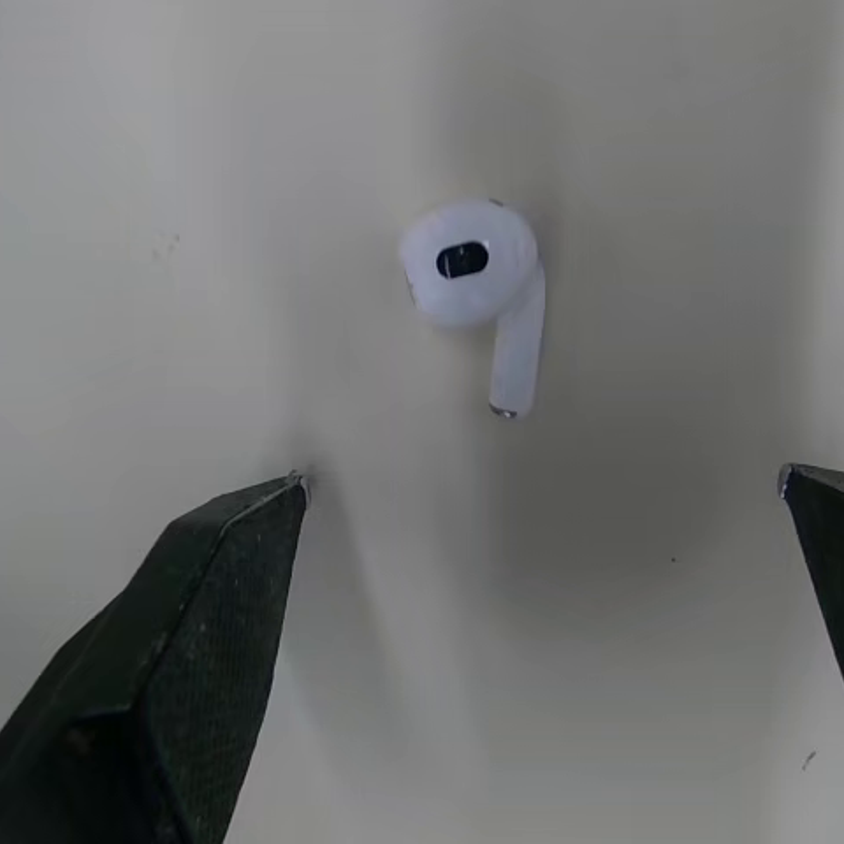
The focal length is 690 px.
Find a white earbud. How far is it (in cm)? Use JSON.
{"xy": [472, 254], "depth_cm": 9.3}
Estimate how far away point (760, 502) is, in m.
0.116
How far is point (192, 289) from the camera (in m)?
0.096
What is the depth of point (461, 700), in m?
0.133
